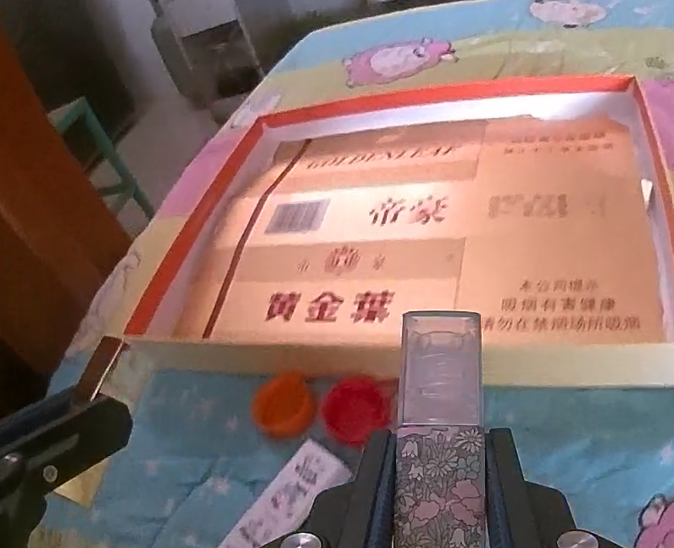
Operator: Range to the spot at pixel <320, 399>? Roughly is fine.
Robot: Roughly 25 cm.
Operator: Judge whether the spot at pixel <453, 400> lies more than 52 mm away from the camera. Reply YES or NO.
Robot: YES
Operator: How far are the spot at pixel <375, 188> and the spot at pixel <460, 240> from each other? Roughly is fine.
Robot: I get 8 cm.
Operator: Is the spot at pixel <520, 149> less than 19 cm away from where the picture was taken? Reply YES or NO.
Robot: NO
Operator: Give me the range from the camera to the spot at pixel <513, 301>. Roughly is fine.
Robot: I'd say 25 cm.
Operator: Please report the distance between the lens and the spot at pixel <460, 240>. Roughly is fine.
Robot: It's 29 cm away.
